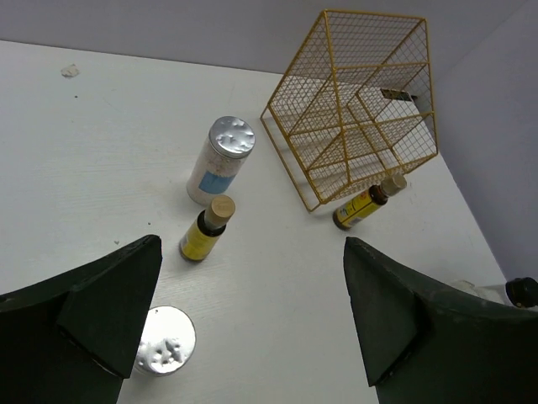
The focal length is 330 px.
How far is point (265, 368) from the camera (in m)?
0.451
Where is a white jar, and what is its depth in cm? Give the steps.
Pixel: (229, 145)
Opposite edges: (201, 152), (238, 170)
Size in pixels = sqrt((238 - 201)^2 + (170 - 152)^2) = 41 px
True size ≈ 5.3 cm
Depth = focal length * true size / size in pixels = 330 * 5.3 / 41 = 42.7 cm
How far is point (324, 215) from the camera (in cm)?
60.7
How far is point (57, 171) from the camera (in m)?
0.453
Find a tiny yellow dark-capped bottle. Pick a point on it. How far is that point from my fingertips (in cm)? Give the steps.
Where the fingertips would meet: at (250, 242), depth ≈ 14.9 cm
Tiny yellow dark-capped bottle: at (371, 199), depth ≈ 52.6 cm
Forward = object depth - fingertip depth = 52.6 - 14.9 = 37.7 cm
Right of the fingertips ≈ 17.8 cm
Down from the fingertips ≈ -2.5 cm
Straight-line distance = sqrt(forward^2 + right^2 + down^2) = sqrt(37.7^2 + 17.8^2 + (-2.5)^2) = 41.8 cm
